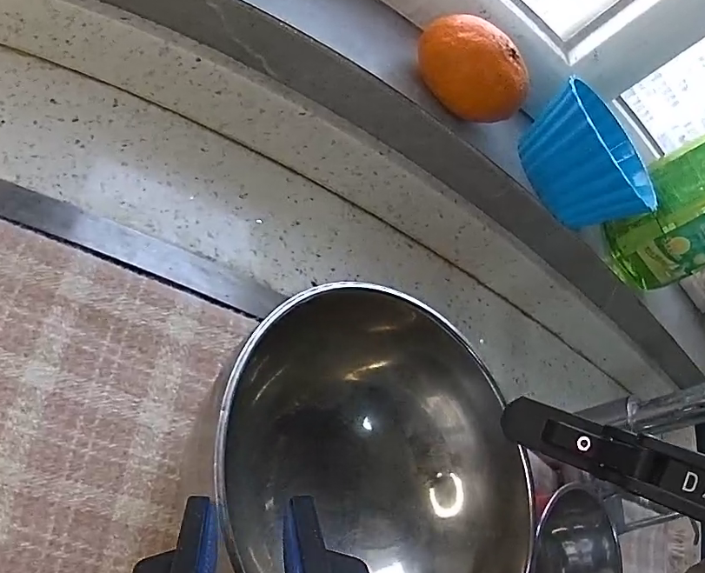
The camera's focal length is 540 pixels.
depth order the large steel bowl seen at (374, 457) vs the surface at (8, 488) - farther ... large steel bowl seen at (374, 457)
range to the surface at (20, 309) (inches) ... 7
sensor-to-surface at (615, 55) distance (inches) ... 15
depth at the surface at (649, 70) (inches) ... 15
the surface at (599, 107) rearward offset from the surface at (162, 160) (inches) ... 4
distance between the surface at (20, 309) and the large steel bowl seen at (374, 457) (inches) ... 6
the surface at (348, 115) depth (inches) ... 13
